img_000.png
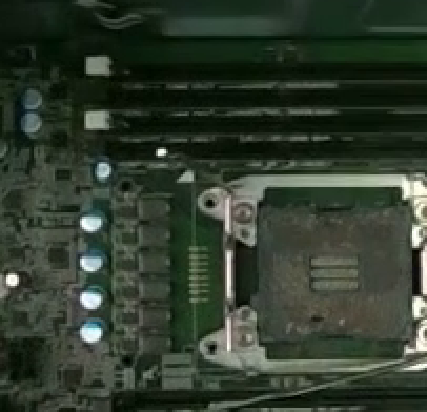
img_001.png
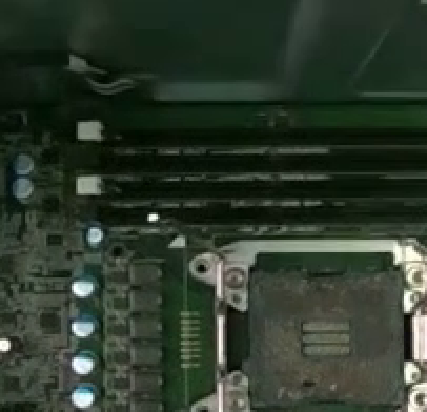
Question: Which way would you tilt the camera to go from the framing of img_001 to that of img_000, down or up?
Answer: down

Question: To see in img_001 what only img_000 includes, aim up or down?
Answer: down

